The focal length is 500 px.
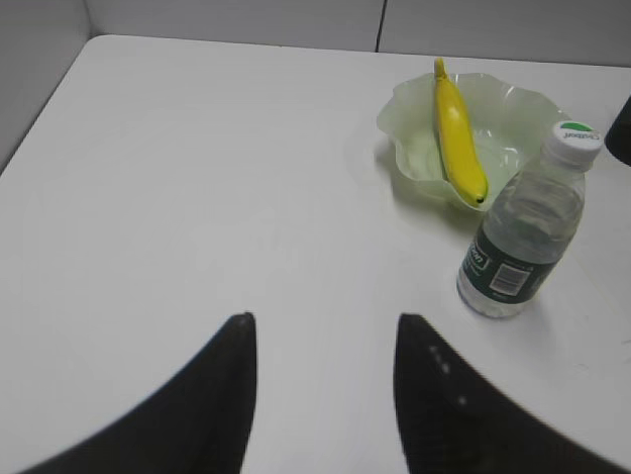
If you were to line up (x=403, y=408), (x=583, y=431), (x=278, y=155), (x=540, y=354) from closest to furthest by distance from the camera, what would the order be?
(x=403, y=408), (x=583, y=431), (x=540, y=354), (x=278, y=155)

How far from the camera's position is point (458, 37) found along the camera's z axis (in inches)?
26.77

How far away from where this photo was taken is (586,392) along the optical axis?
37.9 cm

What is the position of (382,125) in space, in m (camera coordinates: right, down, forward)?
(0.067, -0.112, 0.498)

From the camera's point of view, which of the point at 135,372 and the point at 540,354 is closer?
the point at 135,372

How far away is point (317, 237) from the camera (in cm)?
45.9

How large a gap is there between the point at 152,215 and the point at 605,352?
40.2cm

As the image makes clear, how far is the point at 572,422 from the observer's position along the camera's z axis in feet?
1.190

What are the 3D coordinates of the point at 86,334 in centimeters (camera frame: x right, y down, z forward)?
(-17.3, 7.3, 38.0)

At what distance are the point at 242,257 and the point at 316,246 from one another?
0.067m

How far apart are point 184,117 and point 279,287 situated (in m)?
0.259

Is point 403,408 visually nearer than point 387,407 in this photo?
Yes

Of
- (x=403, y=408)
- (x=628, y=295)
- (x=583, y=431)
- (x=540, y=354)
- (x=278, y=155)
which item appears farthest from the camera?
(x=278, y=155)

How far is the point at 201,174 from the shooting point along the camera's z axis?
1.652 feet

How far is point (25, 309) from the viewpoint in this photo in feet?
1.278

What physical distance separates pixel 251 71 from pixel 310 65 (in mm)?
80

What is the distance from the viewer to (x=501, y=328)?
409 millimetres

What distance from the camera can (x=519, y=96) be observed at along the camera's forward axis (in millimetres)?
555

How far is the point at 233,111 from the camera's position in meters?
0.577

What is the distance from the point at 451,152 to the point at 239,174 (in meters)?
0.217

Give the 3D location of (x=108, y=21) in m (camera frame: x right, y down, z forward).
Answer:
(-0.278, -0.290, 0.662)

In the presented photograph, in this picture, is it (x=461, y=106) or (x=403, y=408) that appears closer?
(x=403, y=408)

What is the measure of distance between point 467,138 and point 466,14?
0.815 feet
